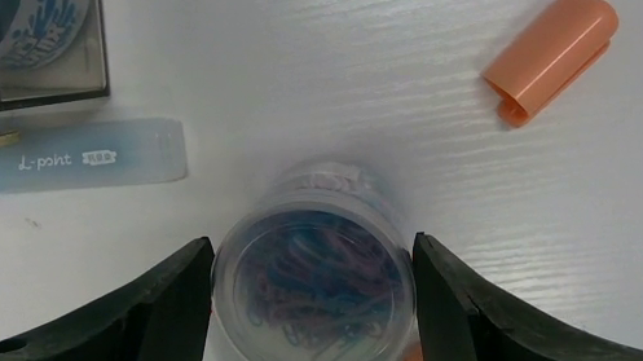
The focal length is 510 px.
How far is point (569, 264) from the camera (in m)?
0.194
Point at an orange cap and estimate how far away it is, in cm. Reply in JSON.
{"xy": [564, 42], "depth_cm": 15.9}
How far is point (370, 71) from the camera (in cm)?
18.3
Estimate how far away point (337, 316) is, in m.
0.151
